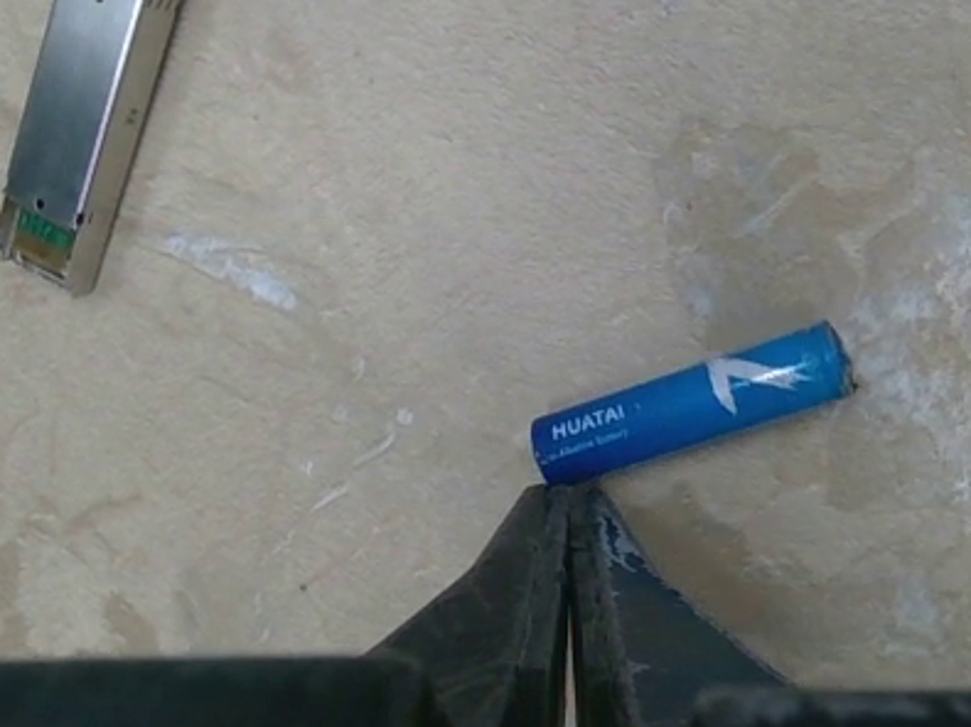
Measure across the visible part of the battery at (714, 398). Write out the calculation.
Real size ≈ 4.4 cm
Endpoints: (534, 458), (845, 355)
Apparent size = √((845 - 534)² + (458 - 355)²) = 328 px
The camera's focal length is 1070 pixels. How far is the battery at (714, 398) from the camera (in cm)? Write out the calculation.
Distance = focal length × real size / apparent size = 1070 × 4.4 / 328 = 14.4 cm
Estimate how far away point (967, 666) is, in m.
0.15
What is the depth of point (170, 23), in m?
0.15
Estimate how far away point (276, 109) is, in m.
0.15
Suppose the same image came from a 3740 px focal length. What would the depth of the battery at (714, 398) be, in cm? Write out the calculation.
Distance = focal length × real size / apparent size = 3740 × 4.4 / 328 = 50.2 cm
